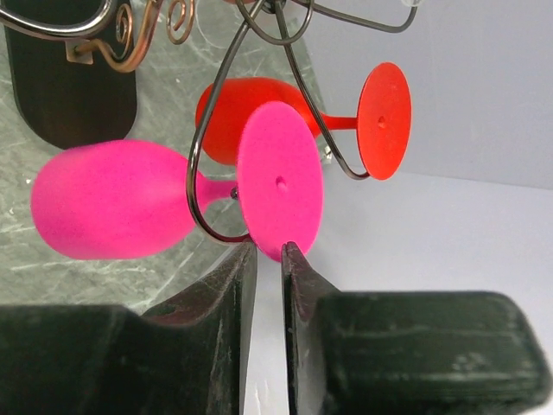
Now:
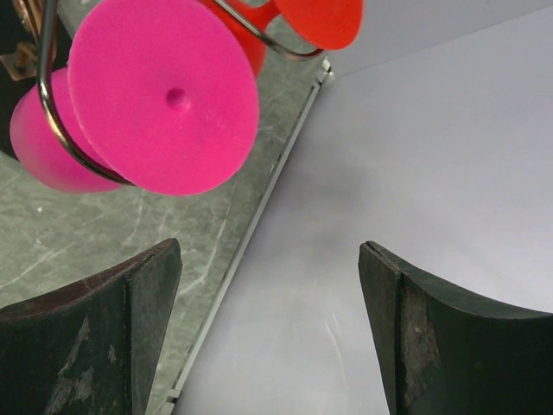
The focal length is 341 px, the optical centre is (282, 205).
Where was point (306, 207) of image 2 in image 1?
[269, 268]
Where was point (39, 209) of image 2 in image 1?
[27, 181]
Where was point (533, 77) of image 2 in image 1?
[490, 235]
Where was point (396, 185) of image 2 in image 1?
[358, 280]
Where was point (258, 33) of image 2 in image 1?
[336, 150]
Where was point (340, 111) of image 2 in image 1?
[327, 193]
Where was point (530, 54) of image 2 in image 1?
[492, 216]
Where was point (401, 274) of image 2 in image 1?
on the gripper
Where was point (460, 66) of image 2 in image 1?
[438, 201]
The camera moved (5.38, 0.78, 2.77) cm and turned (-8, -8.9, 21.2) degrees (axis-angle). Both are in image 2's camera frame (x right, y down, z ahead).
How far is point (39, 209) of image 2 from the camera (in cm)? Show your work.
Same point in image 1: (27, 181)
Lens distortion: small
With the camera's turn undone = (27, 181) rotated by (8, 8.9, -21.2) degrees = (100, 215)
Parallax in x = 100 − 39 = 61 px
Pixels from centre = 100 − 282 = -182 px
Depth = (focal length × move right − pixels from centre × move ahead) ÷ parallax = (341 × 5.38 − (-182) × 2.77) ÷ 61 = (1834.58 − (-504.14)) ÷ 61 = 2338.72 ÷ 61 = 38.3 cm
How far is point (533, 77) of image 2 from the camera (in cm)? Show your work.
Same point in image 1: (490, 235)
Lens distortion: small
With the camera's turn undone = (490, 235) rotated by (8, 8.9, -21.2) degrees = (561, 91)
Parallax in x = 561 − 533 = 28 px
Pixels from centre = 561 − 282 = 279 px
Depth = (focal length × move right − pixels from centre × move ahead) ÷ parallax = (341 × 5.38 − 279 × 2.77) ÷ 28 = (1834.58 − 772.83) ÷ 28 = 1061.75 ÷ 28 = 37.9 cm
